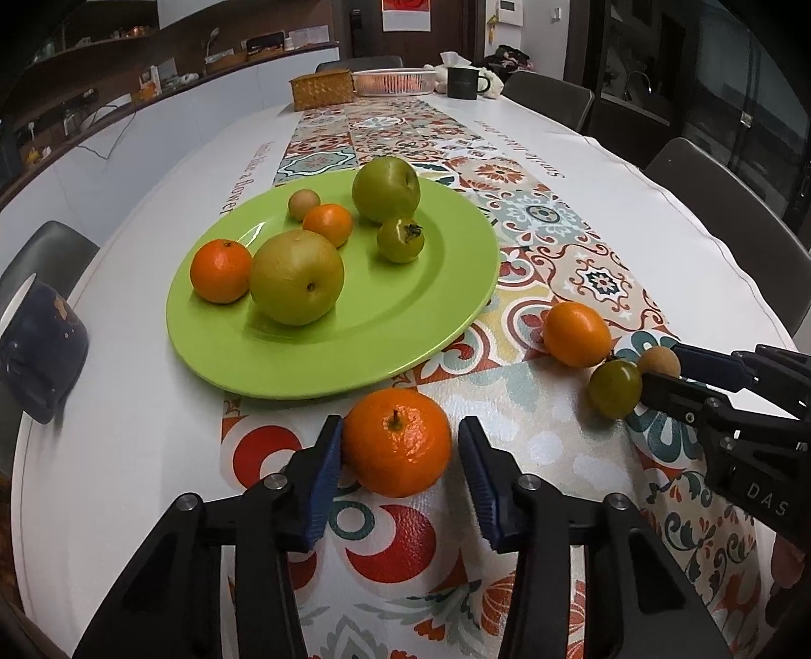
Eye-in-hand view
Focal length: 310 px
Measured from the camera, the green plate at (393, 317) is 0.16 meters away.
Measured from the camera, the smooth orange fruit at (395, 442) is 0.10 meters away.
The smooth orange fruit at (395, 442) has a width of 0.04 meters.
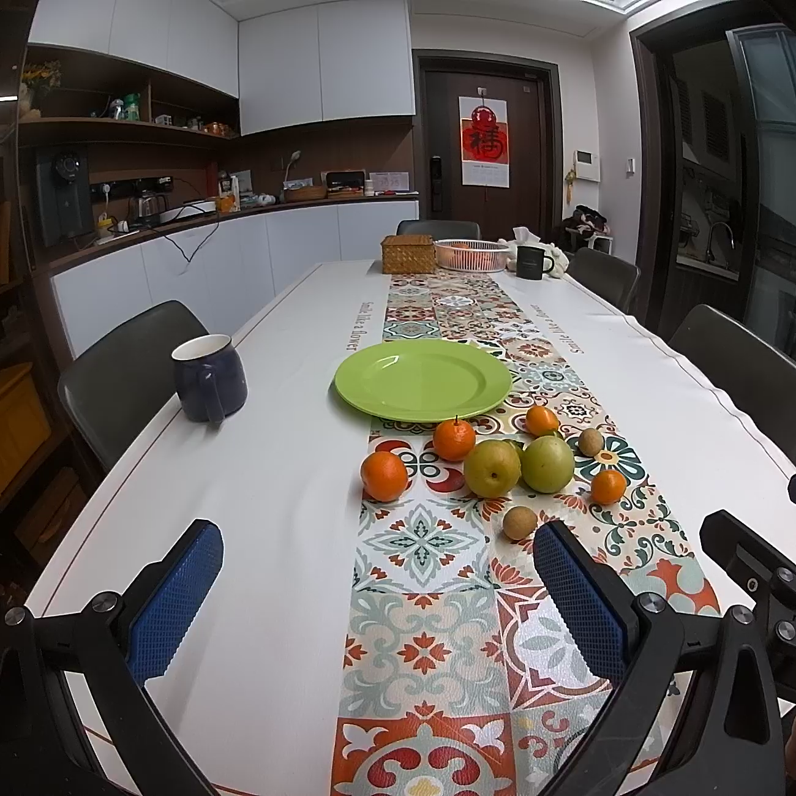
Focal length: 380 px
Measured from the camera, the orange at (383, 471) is 0.30 meters away.
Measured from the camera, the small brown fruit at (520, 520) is 0.26 meters away.
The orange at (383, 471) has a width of 0.04 meters.
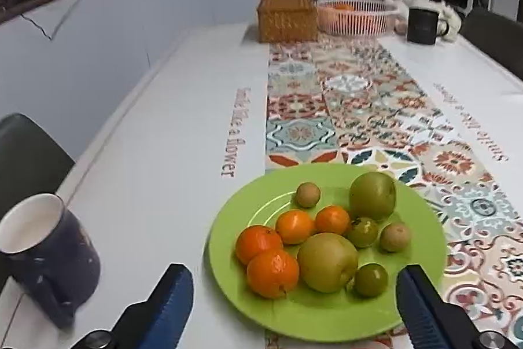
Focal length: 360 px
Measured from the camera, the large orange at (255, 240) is 0.30 meters away.
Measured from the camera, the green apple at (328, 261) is 0.27 meters away.
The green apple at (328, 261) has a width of 0.05 meters.
